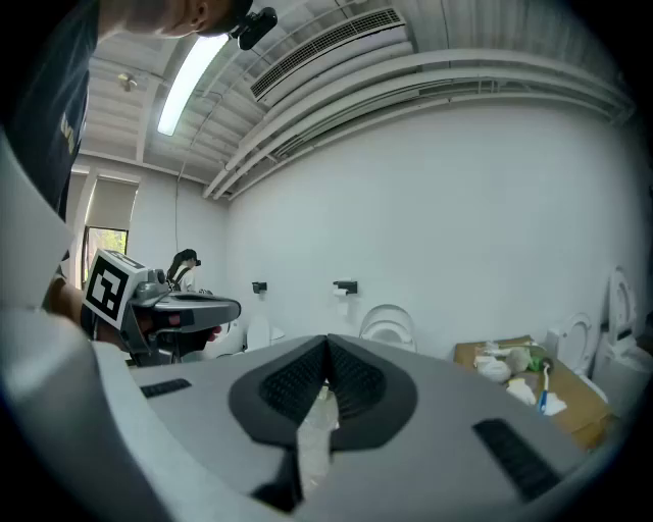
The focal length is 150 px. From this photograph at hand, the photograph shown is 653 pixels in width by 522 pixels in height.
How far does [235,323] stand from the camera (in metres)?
1.717

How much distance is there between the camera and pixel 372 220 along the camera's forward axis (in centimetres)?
113.4

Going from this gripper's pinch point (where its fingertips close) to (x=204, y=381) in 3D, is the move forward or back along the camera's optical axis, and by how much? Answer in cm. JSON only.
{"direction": "back", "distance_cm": 6.1}

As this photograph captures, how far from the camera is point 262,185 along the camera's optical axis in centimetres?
197.2

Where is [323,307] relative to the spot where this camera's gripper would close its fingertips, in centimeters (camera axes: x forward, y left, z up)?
(122.5, 0.6, -38.5)

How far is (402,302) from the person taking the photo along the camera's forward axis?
3.235 feet

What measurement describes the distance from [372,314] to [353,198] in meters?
0.918

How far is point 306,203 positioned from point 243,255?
1.308 meters

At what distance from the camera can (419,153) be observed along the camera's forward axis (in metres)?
0.939

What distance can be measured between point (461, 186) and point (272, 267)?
190.5cm

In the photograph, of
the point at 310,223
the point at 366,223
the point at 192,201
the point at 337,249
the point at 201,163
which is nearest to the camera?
the point at 366,223

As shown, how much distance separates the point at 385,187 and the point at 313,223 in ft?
2.332

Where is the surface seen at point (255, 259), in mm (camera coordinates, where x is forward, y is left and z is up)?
(1938, 928, -14)

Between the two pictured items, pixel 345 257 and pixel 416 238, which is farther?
pixel 345 257

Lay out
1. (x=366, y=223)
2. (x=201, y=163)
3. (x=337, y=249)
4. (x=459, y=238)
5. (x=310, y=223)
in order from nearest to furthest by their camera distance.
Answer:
1. (x=459, y=238)
2. (x=366, y=223)
3. (x=337, y=249)
4. (x=310, y=223)
5. (x=201, y=163)

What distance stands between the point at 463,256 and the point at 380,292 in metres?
0.621

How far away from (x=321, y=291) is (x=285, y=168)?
1.546 m

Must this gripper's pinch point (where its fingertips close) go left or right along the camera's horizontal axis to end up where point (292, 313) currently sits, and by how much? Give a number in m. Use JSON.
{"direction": "left", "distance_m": 0.338}

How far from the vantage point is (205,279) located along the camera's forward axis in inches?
83.70

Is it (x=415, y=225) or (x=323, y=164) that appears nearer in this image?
(x=415, y=225)

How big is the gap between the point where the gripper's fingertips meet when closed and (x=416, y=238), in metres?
1.081

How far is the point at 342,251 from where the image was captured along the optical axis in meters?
1.261

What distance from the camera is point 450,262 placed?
834 mm

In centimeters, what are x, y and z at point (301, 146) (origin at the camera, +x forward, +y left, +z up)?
(151.2, 27.1, 127.9)

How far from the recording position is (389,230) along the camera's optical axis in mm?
1066

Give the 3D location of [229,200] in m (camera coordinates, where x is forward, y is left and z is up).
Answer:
(2.484, 1.789, 1.081)

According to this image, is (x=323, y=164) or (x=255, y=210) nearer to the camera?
(x=323, y=164)
